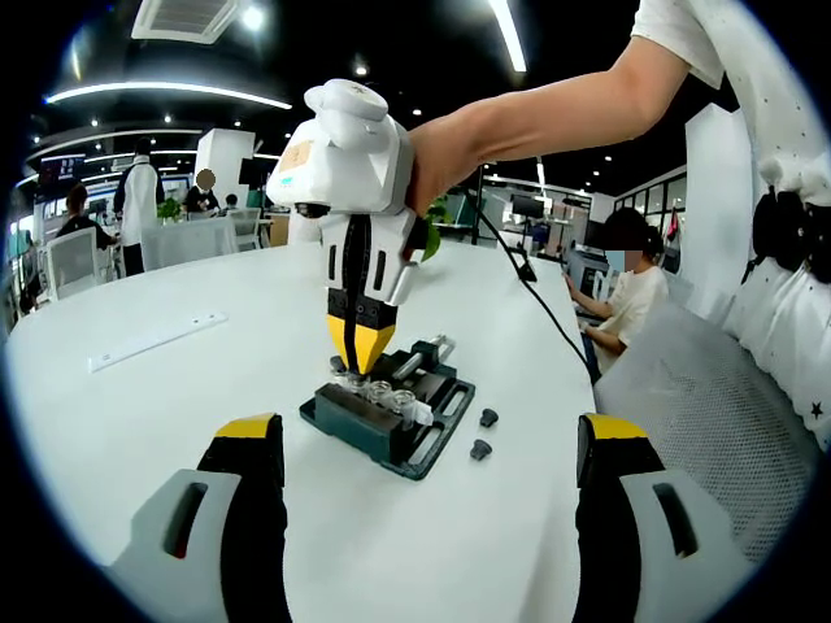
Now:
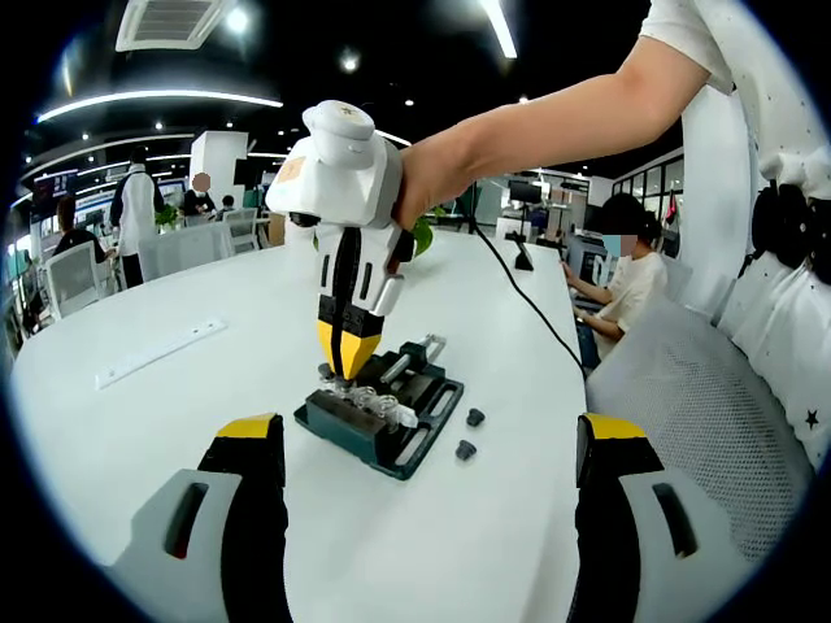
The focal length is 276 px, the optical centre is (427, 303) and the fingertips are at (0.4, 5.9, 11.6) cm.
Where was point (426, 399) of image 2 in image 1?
[438, 398]
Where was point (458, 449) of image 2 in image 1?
[474, 449]
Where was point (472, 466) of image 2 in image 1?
[485, 467]
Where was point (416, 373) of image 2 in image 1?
[427, 372]
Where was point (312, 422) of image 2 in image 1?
[319, 417]
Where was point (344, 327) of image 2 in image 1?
[358, 320]
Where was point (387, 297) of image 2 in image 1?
[404, 286]
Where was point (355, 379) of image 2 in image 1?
[369, 374]
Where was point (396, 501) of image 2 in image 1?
[407, 500]
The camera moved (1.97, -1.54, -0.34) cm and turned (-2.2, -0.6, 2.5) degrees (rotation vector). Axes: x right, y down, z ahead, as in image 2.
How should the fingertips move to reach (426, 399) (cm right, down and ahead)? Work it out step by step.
In image 1: (438, 398)
Lens distortion: small
Without the rotation = (438, 398) rotated by (2.2, 0.6, -2.5) degrees = (445, 386)
Disparity in x = 445 − 426 = 19 px
Pixels from centre = 445 − 427 = 18 px
Depth = (focal length × move right − pixels from centre × move ahead) / disparity = (276 × 1.97 − 18 × (-0.34)) / 19 = (543.72 − (-6.12)) / 19 = 549.84 / 19 = 28.9 cm
Right of the camera ≈ -0.1 cm
Down from the camera ≈ 10.5 cm
From the fingertips = (right, down, depth) − fingertips = (-0.1, 10.5, 28.9) − (0.4, 5.9, 11.6) = (-0.5, 4.6, 17.3) cm
Is that point where the fingertips would close? no
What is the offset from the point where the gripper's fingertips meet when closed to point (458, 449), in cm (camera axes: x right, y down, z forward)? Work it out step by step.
In image 1: (474, 449)
Lens distortion: significant, but it mostly cancels in the depth
Without the rotation = (474, 449) rotated by (2.2, 0.6, -2.5) degrees = (482, 434)
Disparity in x = 482 − 458 = 24 px
Pixels from centre = 482 − 427 = 55 px
Depth = (focal length × move right − pixels from centre × move ahead) / disparity = (276 × 1.97 − 55 × (-0.34)) / 24 = (543.72 − (-18.7)) / 24 = 562.42 / 24 = 23.4 cm
Right of the camera ≈ 3.0 cm
Down from the camera ≈ 13.8 cm
From the fingertips = (right, down, depth) − fingertips = (3.0, 13.8, 23.4) − (0.4, 5.9, 11.6) = (2.6, 7.9, 11.8) cm
Is that point where the fingertips would close? no
